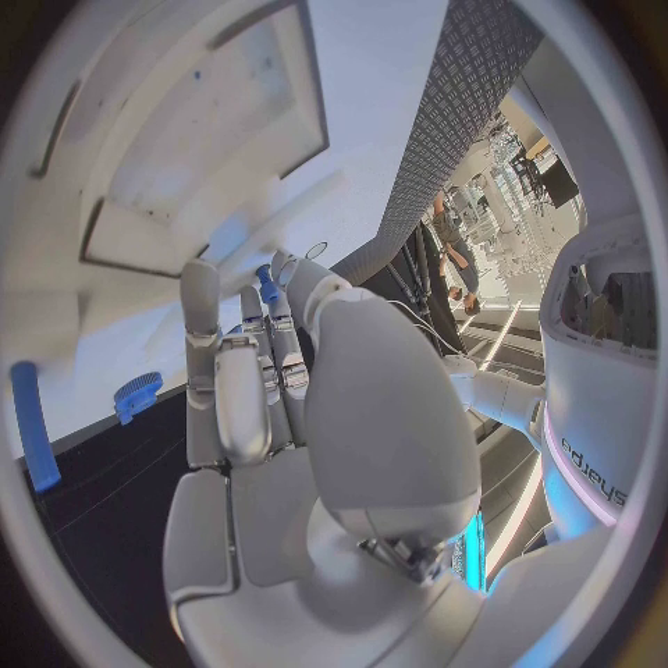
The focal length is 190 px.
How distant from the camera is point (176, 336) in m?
0.123

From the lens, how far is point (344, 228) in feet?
0.538

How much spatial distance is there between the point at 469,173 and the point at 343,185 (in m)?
3.004

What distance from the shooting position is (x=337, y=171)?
0.290 feet

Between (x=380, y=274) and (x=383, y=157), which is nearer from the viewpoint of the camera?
(x=383, y=157)

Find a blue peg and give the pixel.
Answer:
[34, 425]

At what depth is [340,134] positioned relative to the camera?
65mm

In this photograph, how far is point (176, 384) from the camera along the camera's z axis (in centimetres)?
25.8

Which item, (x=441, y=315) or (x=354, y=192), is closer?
(x=354, y=192)

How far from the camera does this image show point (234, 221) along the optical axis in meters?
0.062

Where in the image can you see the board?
(210, 125)

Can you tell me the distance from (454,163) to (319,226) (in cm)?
16.2

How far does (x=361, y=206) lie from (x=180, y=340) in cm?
18.1

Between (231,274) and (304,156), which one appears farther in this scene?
(231,274)

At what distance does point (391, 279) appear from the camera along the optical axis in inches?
27.02

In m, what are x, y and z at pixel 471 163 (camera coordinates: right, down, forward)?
(1.860, -1.763, 1.628)

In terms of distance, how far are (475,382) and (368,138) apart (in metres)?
0.497

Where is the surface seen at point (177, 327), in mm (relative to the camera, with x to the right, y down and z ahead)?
(-113, -3, 115)

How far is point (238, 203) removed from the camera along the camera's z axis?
0.171 ft
